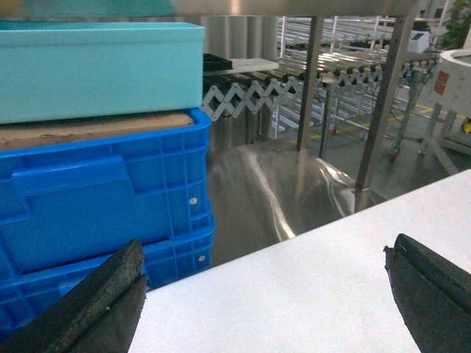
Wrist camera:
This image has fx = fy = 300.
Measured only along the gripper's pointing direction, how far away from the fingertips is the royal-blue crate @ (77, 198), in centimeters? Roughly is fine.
approximately 20 cm

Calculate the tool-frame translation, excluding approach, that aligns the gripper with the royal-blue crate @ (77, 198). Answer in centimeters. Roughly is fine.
left: 19 cm; down: 11 cm

